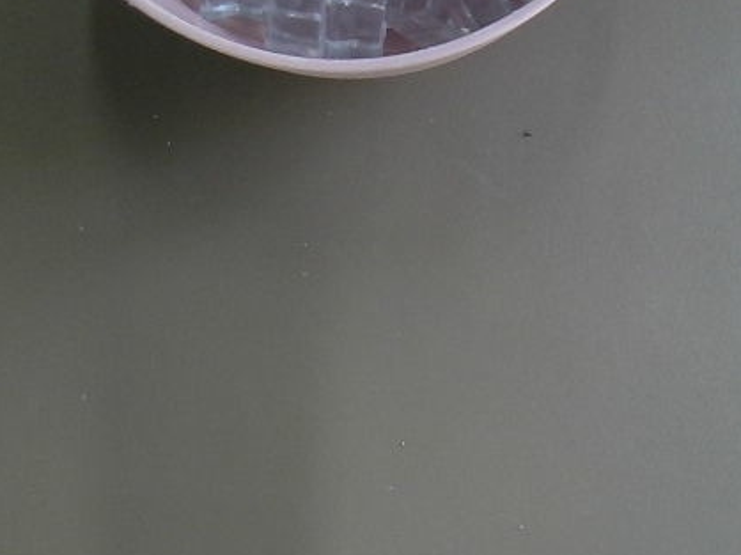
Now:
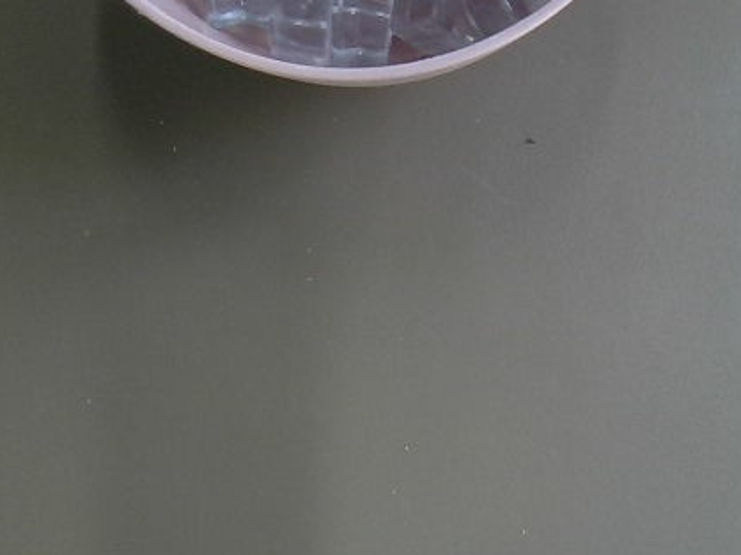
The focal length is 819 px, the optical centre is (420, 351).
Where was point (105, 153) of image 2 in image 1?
[99, 148]
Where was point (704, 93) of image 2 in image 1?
[702, 85]
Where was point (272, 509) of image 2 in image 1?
[268, 506]
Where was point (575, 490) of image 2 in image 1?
[573, 485]
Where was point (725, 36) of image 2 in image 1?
[723, 27]
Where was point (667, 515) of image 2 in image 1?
[665, 510]
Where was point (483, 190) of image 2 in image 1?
[479, 184]
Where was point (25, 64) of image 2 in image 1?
[18, 59]
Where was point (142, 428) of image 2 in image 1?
[137, 424]
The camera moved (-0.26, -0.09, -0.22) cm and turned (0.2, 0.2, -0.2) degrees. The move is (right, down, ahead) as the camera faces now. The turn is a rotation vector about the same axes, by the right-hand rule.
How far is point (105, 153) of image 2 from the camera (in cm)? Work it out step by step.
Match in image 1: (99, 148)
Lens distortion: small
Without the rotation = (99, 148) rotated by (-0.2, -0.2, 0.2) degrees = (97, 150)
Parallax in x = 97 − 105 = -8 px, too small to triangulate
Depth by eye ≈ 32.9 cm
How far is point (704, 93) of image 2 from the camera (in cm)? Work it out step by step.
Match in image 1: (702, 85)
Lens distortion: small
Without the rotation = (702, 85) rotated by (-0.2, -0.2, 0.2) degrees = (699, 89)
Parallax in x = 699 − 704 = -5 px, too small to triangulate
Depth by eye ≈ 32.5 cm
